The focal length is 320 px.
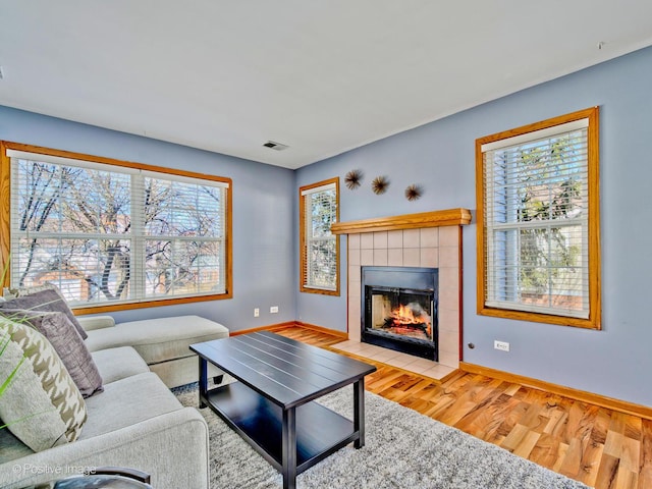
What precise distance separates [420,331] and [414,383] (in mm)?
798

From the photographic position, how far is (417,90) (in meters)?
2.78

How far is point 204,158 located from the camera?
427 cm

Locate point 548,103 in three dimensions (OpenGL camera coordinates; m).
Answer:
(1.87, 1.18, -2.69)

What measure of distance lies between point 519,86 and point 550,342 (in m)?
2.17

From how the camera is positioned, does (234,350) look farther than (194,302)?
No

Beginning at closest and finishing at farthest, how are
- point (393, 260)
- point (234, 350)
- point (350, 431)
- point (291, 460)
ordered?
1. point (291, 460)
2. point (350, 431)
3. point (234, 350)
4. point (393, 260)

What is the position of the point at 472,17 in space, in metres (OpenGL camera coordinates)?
(0.88, 1.36, -1.93)

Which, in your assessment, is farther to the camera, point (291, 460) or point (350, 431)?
point (350, 431)

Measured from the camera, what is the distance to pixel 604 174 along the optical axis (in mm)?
2414

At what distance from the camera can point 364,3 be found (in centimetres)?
182

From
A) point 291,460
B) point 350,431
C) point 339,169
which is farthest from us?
point 339,169

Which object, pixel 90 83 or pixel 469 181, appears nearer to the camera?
pixel 90 83

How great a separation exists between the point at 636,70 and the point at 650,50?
129mm

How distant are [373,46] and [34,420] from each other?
258 centimetres

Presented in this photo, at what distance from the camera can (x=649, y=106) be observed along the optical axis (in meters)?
2.26

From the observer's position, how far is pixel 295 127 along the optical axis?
3.56 m

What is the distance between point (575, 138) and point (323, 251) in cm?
319

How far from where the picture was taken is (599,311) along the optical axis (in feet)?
7.91

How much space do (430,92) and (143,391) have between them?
9.94ft

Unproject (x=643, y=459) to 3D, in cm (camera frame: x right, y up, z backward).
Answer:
(176, -120, -178)

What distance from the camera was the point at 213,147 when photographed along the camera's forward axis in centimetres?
416

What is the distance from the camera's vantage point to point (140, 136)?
3732mm
